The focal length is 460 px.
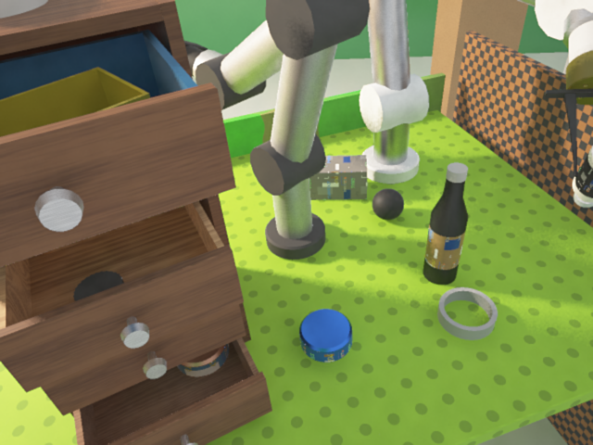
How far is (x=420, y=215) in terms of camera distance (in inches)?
39.07

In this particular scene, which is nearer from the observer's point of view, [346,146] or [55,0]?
[55,0]

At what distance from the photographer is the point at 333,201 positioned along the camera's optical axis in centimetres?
105.3

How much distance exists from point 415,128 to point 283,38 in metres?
0.754

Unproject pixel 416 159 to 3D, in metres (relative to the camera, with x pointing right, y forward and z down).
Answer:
(0.283, 1.095, -0.147)

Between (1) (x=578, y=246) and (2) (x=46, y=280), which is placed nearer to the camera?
(2) (x=46, y=280)

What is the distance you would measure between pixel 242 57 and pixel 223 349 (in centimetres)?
46.4

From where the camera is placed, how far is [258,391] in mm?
617

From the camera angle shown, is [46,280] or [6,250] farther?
[46,280]

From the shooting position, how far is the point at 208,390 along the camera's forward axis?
0.691 metres

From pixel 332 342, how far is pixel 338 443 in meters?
0.144

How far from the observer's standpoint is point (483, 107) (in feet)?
4.145

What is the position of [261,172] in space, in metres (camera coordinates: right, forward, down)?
(-0.062, 0.827, -0.088)

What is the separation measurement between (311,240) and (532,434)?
94.4cm

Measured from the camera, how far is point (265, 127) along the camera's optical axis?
121.1 cm

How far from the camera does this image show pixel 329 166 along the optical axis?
40.49 inches

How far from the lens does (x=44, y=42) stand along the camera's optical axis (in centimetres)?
41.2
